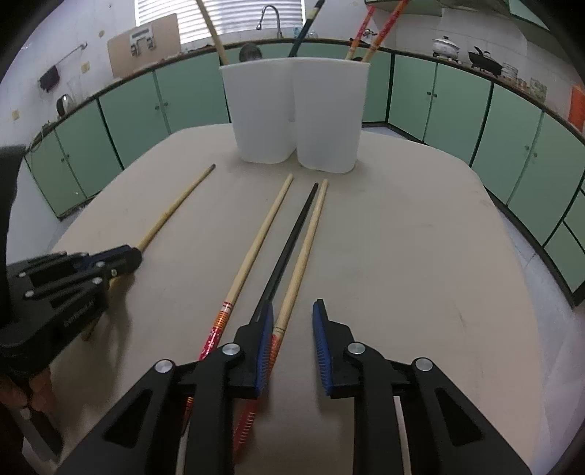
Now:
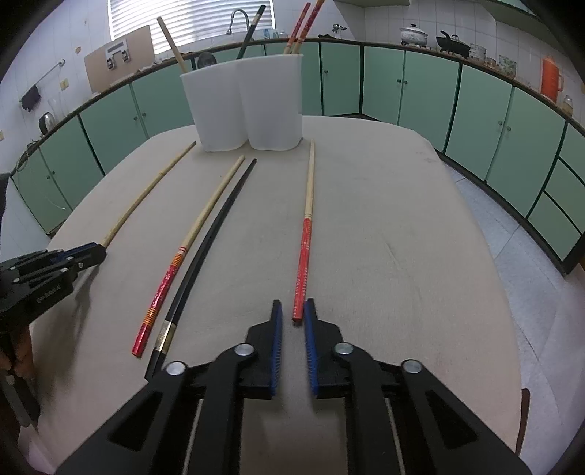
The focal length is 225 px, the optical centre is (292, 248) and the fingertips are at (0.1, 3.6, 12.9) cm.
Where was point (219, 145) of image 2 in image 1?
[261, 157]
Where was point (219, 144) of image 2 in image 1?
[260, 155]
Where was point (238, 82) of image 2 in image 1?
[292, 83]
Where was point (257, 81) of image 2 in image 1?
[317, 87]
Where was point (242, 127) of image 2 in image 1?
[291, 138]
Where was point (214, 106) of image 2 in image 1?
[260, 109]
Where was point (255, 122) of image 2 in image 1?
[307, 134]
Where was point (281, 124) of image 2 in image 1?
[339, 140]
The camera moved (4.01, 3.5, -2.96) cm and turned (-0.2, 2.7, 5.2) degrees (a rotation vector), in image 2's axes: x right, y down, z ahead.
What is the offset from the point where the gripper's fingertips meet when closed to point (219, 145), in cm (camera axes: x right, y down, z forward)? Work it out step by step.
Same point in image 1: (261, 157)
Lens distortion: too large to triangulate
Estimated depth ≈ 27.0 cm
Right of the camera ≈ -9.8 cm
Down from the camera ≈ -13.9 cm
Offset = (right, down, depth) − fingertips = (-9.8, -13.9, 27.0) − (0.1, 3.6, 12.9) = (-9.9, -17.5, 14.1) cm
Between the fingers? no
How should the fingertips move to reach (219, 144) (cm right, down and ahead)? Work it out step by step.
Same point in image 1: (260, 155)
Lens distortion: too large to triangulate
Estimated depth ≈ 26.8 cm
Right of the camera ≈ -9.8 cm
Down from the camera ≈ -14.0 cm
Offset = (right, down, depth) − fingertips = (-9.8, -14.0, 26.8) − (0.1, 3.6, 12.9) = (-9.9, -17.6, 13.9) cm
Between the fingers? no
